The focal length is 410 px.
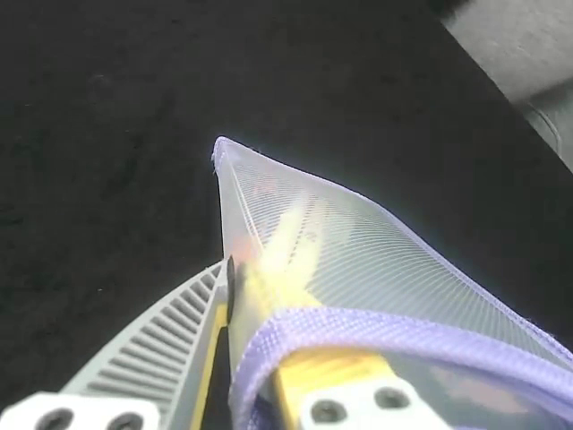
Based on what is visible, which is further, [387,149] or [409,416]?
[387,149]

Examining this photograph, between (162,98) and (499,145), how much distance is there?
0.278 meters

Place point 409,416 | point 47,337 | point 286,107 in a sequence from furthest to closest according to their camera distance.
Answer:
point 286,107
point 47,337
point 409,416

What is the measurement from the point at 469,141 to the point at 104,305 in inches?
12.06

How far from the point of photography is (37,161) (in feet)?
0.874

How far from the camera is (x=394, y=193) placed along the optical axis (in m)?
0.317

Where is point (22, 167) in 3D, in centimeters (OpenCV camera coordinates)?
(-16.4, -2.7, 26.4)

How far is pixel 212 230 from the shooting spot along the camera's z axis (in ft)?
0.923

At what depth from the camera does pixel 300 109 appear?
31.4 centimetres

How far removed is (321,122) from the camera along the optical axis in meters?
0.316

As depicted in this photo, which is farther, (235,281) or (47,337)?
(47,337)

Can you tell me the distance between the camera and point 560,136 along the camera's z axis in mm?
433

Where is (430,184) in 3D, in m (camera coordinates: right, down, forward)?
(0.123, -0.020, 0.326)

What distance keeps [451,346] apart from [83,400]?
0.078m

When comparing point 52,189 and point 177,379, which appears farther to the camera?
point 52,189

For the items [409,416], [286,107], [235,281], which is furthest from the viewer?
[286,107]

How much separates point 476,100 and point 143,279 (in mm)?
306

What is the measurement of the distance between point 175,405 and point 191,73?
26.4 centimetres

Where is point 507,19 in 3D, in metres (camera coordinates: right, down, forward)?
(0.221, -0.182, 0.390)

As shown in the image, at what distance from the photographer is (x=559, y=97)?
0.405 meters

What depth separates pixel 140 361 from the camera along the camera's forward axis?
8.8 cm

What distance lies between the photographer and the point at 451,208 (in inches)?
12.84

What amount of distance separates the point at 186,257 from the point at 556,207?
1.020ft
